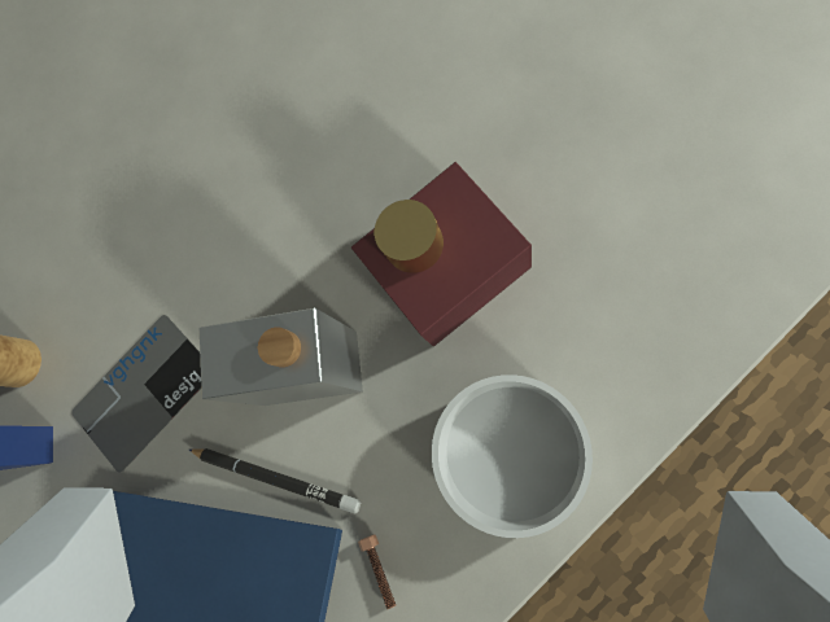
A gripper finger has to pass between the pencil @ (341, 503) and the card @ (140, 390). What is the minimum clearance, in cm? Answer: around 2.3 centimetres
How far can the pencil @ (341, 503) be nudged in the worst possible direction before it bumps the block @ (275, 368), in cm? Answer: around 3.3 centimetres
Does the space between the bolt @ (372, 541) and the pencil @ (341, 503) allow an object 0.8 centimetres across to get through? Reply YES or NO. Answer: YES
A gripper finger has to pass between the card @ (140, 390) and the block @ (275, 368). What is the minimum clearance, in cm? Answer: around 3.0 centimetres
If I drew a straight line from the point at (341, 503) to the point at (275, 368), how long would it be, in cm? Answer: around 9.5 centimetres
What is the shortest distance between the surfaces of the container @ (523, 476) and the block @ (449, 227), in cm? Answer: around 3.4 centimetres
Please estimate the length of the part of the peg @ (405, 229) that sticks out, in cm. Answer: around 2.4 centimetres
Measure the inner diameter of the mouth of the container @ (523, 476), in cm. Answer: around 7.2 centimetres
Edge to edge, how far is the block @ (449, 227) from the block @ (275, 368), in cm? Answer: around 3.0 centimetres
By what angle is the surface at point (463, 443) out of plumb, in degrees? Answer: around 90 deg
